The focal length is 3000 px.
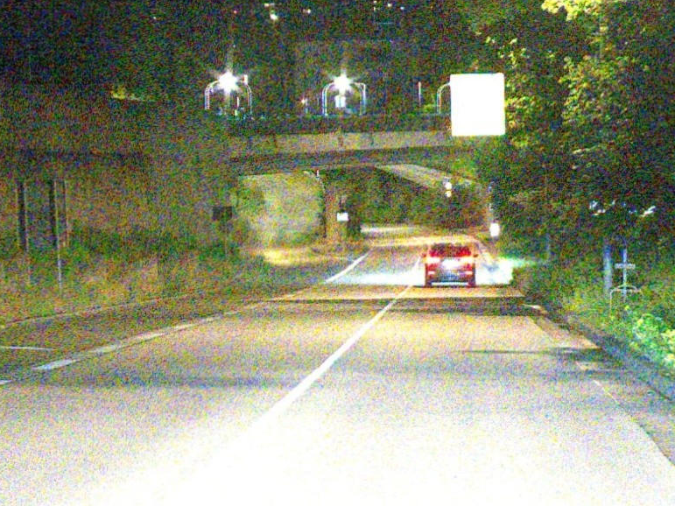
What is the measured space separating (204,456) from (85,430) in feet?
10.6

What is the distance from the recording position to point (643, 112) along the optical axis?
46147 millimetres

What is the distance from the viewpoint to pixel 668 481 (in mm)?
19421

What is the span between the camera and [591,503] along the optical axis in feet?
58.1

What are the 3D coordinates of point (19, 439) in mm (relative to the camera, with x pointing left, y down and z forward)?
(2439, 1420, 23179)

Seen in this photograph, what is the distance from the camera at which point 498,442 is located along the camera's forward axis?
23.2 meters

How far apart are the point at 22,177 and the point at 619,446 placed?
57.9m

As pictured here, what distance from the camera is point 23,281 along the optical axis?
65.3 m

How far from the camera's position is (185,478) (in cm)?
1955

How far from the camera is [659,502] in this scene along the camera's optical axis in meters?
17.9

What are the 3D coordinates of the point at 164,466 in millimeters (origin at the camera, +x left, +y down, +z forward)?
(1176, 1444, 20483)

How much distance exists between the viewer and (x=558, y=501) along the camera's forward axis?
18.0m

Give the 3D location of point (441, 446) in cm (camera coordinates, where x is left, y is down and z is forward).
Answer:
(-79, 145, 2265)

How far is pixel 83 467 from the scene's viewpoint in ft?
66.7
